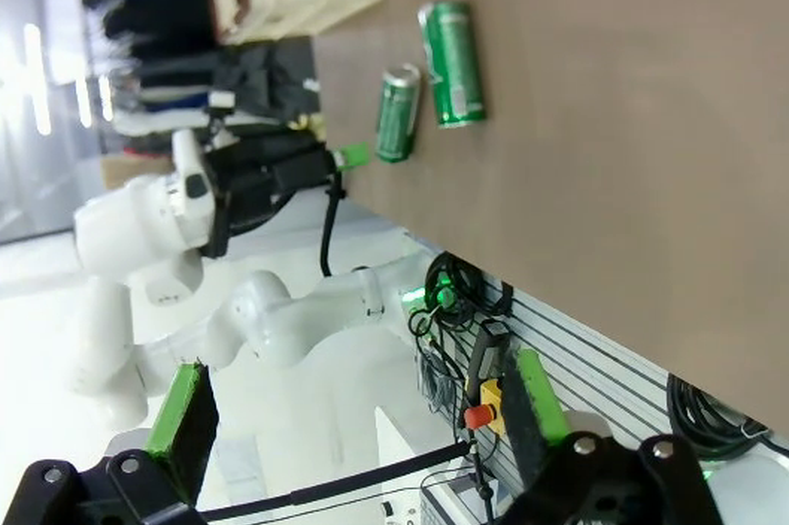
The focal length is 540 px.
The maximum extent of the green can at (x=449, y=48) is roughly 5 inches.
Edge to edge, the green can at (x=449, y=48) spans 2 inches.
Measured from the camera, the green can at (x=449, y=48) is 21 inches away.
